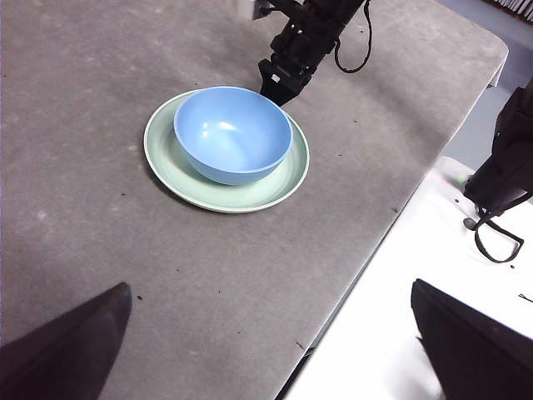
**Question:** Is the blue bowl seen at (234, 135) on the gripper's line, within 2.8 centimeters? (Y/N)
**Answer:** N

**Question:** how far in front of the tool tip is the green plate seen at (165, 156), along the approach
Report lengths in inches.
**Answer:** 13

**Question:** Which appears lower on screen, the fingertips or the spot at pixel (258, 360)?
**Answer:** the spot at pixel (258, 360)

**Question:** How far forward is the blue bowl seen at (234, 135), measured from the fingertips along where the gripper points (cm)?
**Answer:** 39

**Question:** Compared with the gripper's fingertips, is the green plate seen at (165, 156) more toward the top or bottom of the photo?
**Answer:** top

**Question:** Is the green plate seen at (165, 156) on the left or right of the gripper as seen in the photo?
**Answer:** left

